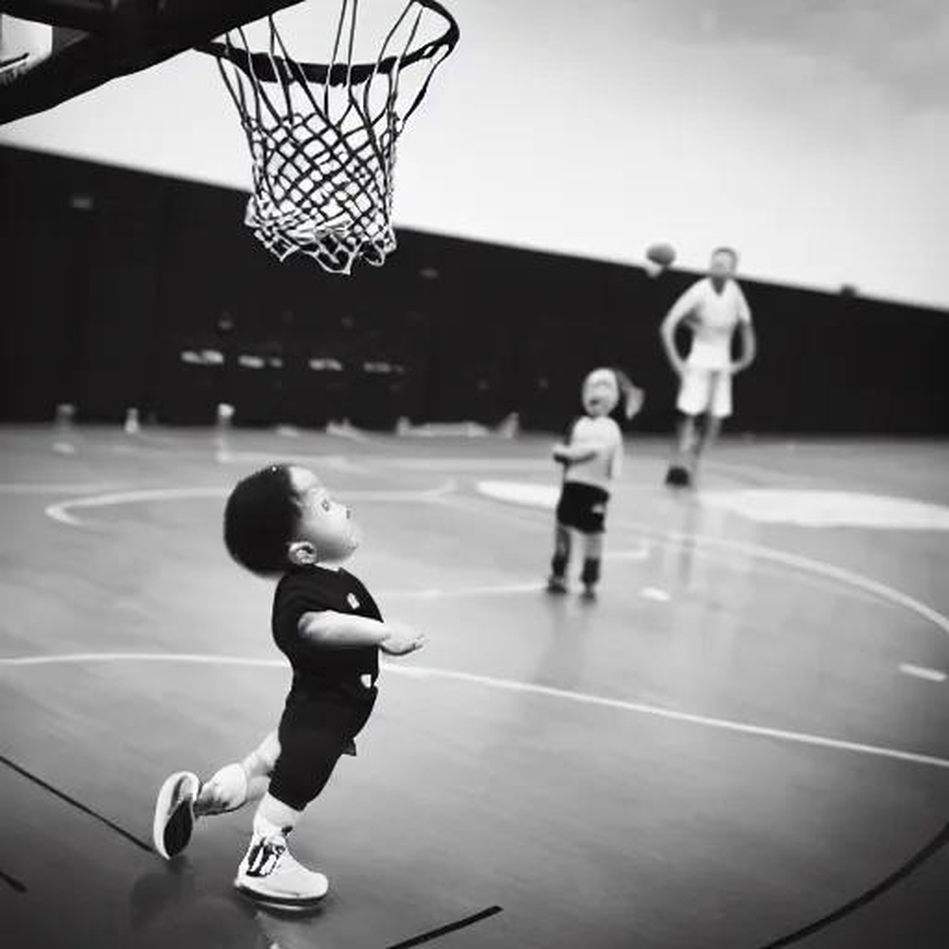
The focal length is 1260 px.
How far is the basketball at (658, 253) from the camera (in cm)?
1260.2
